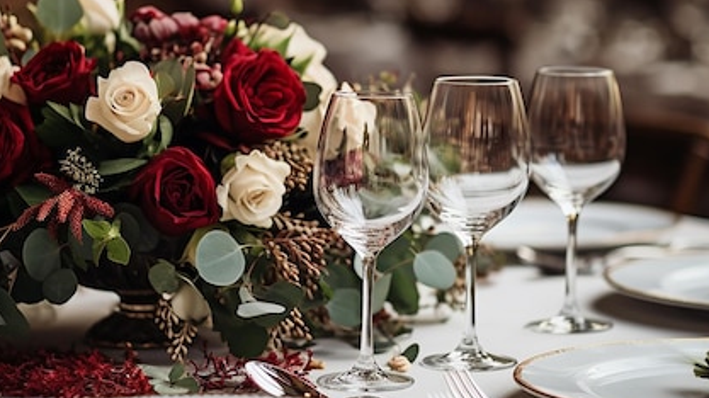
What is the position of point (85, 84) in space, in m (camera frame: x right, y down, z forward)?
(-0.24, -0.10, 1.41)

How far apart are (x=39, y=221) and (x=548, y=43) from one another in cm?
420

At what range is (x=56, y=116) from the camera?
1392mm

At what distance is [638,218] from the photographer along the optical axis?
211cm

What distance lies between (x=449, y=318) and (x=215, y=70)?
37 centimetres

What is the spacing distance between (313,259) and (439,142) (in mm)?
180

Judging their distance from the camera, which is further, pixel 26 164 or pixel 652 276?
pixel 652 276

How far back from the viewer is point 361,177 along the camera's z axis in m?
1.25

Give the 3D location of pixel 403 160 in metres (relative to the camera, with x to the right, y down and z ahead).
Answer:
(0.04, -0.03, 1.25)

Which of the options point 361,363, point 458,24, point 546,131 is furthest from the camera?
point 458,24

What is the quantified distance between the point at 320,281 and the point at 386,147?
0.21 metres

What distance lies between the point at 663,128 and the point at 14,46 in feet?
4.79

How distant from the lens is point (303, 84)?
4.89 feet

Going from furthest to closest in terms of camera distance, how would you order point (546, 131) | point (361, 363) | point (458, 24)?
point (458, 24), point (546, 131), point (361, 363)

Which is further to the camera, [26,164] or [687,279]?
[687,279]

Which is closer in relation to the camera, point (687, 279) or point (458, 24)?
point (687, 279)

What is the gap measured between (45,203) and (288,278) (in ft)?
0.73

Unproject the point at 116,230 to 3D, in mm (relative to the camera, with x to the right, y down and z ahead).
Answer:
(-206, 27, 1342)

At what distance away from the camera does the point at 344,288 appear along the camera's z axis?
4.77 ft

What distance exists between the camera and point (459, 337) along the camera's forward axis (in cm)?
153

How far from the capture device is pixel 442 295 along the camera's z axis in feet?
5.26

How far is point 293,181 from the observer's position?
1.42m

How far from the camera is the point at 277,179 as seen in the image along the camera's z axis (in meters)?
1.38
